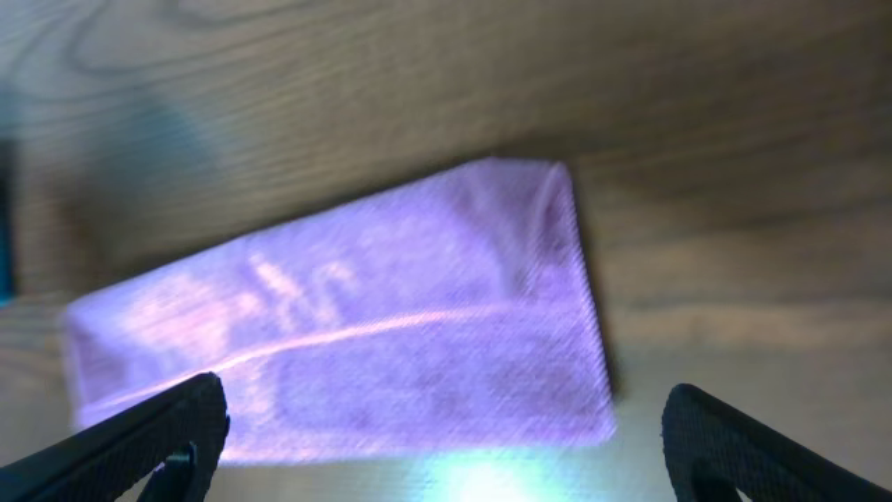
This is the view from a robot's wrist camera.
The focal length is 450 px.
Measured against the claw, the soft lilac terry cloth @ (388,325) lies left.
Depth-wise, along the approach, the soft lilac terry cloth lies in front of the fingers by eleven centimetres.
